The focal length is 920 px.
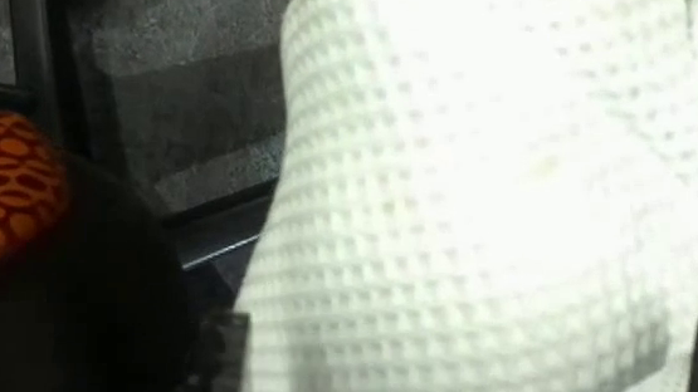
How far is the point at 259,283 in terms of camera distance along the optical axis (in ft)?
0.657

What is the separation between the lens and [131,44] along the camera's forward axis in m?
0.860

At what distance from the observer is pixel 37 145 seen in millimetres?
390

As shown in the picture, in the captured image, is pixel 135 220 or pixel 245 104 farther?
pixel 245 104

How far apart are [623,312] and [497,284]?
24mm

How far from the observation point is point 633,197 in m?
0.173

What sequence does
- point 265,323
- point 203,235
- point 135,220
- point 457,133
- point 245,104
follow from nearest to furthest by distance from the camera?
point 457,133 → point 265,323 → point 135,220 → point 203,235 → point 245,104

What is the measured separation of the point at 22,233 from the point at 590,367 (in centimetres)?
23.7

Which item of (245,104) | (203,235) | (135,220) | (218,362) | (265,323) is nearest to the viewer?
(218,362)

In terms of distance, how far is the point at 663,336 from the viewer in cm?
17.8

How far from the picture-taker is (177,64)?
2.817ft

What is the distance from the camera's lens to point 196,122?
2.861 feet

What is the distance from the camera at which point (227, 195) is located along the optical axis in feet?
2.685

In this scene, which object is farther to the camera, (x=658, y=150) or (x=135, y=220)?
(x=135, y=220)

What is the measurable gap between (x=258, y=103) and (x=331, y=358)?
690 millimetres

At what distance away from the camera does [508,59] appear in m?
0.164

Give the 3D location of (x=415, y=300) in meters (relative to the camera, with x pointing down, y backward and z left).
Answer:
(0.020, -0.171, -0.012)

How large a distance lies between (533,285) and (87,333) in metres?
0.218

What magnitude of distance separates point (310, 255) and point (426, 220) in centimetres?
2.6

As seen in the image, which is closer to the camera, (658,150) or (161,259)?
(658,150)

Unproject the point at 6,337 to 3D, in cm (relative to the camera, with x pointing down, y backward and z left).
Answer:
(4.8, -30.6, 11.7)

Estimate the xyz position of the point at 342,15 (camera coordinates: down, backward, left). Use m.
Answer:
(-0.032, -0.168, 0.001)

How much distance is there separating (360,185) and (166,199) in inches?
29.49
